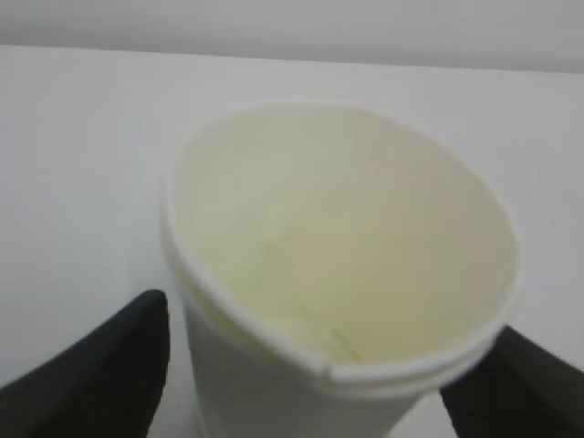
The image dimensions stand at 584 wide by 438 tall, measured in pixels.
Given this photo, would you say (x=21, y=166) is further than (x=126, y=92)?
No

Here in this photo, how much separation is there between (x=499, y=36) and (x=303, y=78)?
0.665 feet

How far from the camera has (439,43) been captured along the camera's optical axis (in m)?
0.390

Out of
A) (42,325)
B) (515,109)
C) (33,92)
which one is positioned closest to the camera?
(42,325)

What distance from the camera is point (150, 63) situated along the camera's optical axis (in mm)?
294

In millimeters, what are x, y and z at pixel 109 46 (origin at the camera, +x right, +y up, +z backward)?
(-137, 118, -339)

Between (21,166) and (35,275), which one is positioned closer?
(35,275)

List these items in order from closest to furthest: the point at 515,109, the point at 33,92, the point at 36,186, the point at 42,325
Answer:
the point at 42,325 → the point at 36,186 → the point at 33,92 → the point at 515,109

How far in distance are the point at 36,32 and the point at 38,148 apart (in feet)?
0.520

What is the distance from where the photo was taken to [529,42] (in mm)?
406

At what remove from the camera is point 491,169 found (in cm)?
25.6

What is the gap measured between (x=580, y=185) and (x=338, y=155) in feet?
0.665

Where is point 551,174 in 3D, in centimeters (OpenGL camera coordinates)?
(15.0, 1.7, -26.1)

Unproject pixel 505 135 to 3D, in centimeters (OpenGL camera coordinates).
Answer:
(13.7, 4.4, -29.1)

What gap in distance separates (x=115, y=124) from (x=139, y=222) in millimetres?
76

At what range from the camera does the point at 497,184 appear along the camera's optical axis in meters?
0.245

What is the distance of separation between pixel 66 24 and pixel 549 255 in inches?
13.28

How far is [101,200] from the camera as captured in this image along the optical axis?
0.626ft

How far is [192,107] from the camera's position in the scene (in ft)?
0.854

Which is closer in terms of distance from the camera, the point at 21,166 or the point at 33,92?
the point at 21,166

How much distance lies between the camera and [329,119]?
0.116 m

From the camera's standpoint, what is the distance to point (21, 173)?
19.6 centimetres

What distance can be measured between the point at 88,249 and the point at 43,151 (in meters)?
0.069
